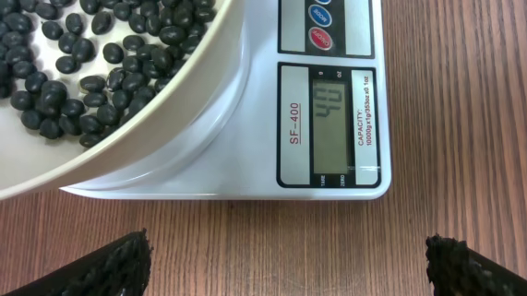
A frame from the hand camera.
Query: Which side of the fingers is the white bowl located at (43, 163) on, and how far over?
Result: 0.108 m to the left
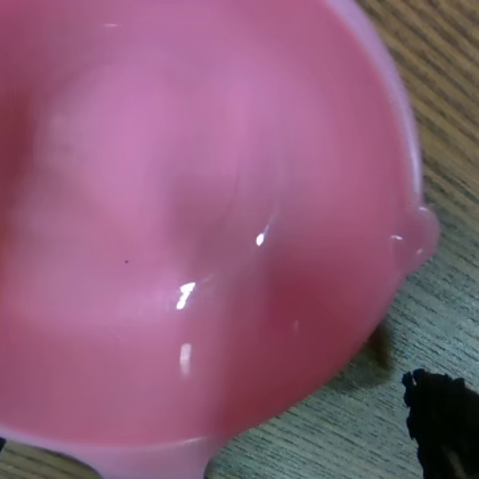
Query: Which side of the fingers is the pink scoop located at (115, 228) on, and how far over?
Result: 0.019 m to the left
